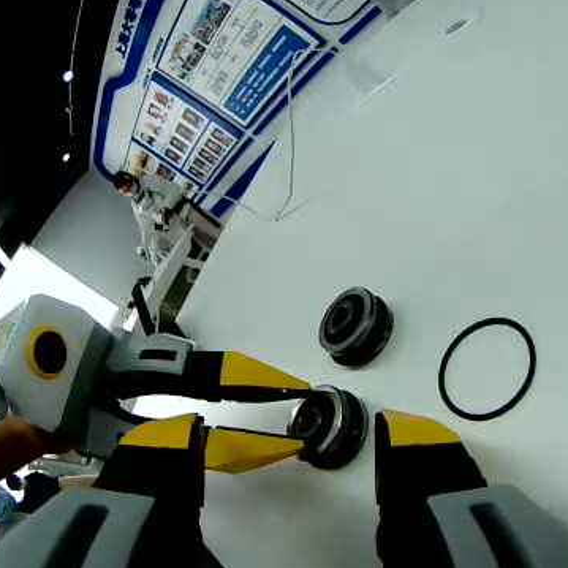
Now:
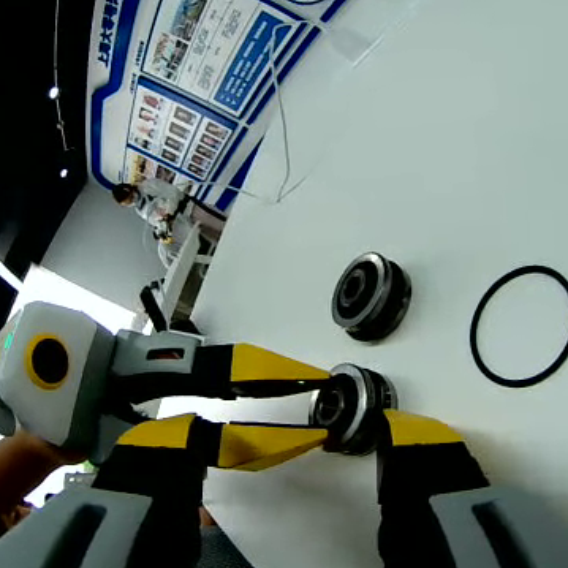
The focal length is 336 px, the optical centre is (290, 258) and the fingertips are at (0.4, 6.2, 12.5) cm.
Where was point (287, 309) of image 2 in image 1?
[274, 325]
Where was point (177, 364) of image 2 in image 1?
[169, 365]
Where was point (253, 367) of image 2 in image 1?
[241, 375]
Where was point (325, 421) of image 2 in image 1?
[302, 434]
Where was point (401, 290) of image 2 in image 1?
[383, 324]
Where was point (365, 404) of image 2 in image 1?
[340, 422]
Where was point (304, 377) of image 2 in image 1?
[287, 386]
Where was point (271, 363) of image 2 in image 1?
[258, 372]
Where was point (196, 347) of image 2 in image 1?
[188, 351]
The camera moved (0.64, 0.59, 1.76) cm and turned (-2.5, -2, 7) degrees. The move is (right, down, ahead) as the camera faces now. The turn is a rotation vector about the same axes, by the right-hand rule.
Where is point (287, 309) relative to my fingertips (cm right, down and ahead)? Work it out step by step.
In image 1: (274, 325)
Lens distortion: small
Without the rotation = (274, 325) rotated by (2.5, 2, -7) degrees = (293, 311)
Shift in x = 293 - 287 = 6 px, too small to triangulate
Depth by eye ≈ 28.2 cm
Right of the camera = (x - centre x) × depth / focal length = (287 - 290) × 28.2 / 336 = -0.3 cm
Down from the camera = (y - centre y) × depth / focal length = (309 - 258) × 28.2 / 336 = 4.3 cm
Offset = (right, down, depth) - fingertips = (-0.3, 4.3, 28.2) - (0.4, 6.2, 12.5) = (-0.7, -1.9, 15.7) cm
Is that point where the fingertips would close? no
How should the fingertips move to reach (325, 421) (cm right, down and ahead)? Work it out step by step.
In image 1: (302, 434)
Lens distortion: too large to triangulate
Depth by eye ≈ 13.6 cm
Right of the camera ≈ 1.6 cm
Down from the camera ≈ 7.2 cm
Offset = (right, down, depth) - fingertips = (1.6, 7.2, 13.6) - (0.4, 6.2, 12.5) = (1.2, 1.0, 1.1) cm
Is that point where the fingertips would close? maybe
